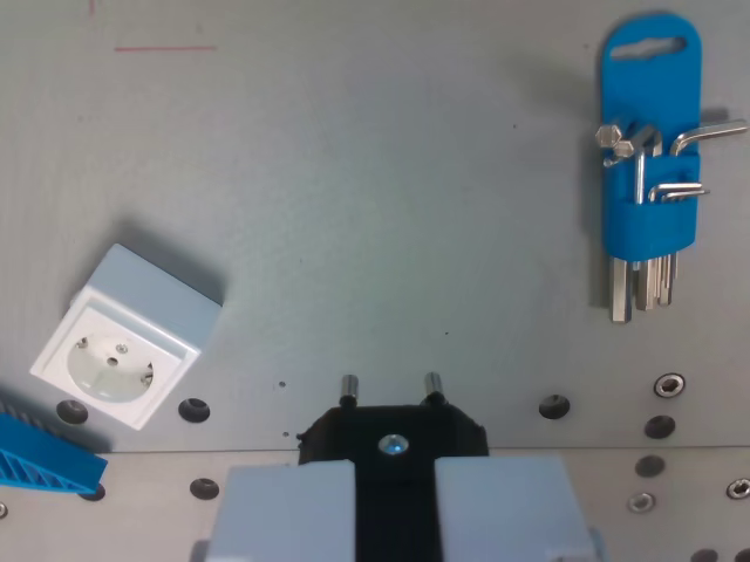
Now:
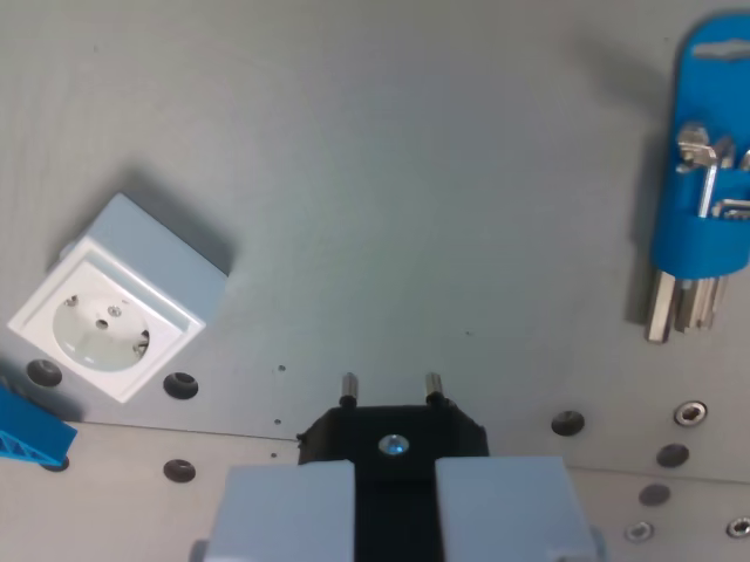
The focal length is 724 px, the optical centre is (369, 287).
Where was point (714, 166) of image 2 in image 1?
[641, 156]
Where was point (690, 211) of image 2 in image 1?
[628, 199]
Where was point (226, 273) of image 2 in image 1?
[220, 303]
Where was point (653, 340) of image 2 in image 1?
[617, 321]
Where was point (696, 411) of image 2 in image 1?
[675, 383]
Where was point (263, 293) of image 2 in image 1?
[255, 317]
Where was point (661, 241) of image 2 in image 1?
[609, 229]
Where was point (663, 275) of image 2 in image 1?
[615, 260]
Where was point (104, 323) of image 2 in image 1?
[114, 360]
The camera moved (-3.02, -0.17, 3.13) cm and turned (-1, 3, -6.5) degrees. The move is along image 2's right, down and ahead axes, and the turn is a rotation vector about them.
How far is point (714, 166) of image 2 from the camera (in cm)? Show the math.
Same point in image 1: (641, 156)
Lens distortion: small
Without the rotation = (641, 156) rotated by (1, -3, 6.5) degrees = (613, 175)
Parallax in x = 613 - 714 = -101 px
Pixels from centre = 613 - 369 = 244 px
Depth = (focal length * move right - pixels from centre * move ahead) / parallax = (724 * (-3.02) - 244 * 3.13) / (-101) = (-2186.48 - 763.72) / (-101) = -2950.2 / (-101) = 29.2 cm
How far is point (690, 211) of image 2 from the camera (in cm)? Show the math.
Same point in image 1: (628, 199)
Lens distortion: small
Without the rotation = (628, 199) rotated by (1, -3, 6.5) degrees = (595, 215)
Parallax in x = 595 - 690 = -95 px
Pixels from centre = 595 - 369 = 226 px
Depth = (focal length * move right - pixels from centre * move ahead) / parallax = (724 * (-3.02) - 226 * 3.13) / (-95) = (-2186.48 - 707.38) / (-95) = -2893.86 / (-95) = 30.5 cm
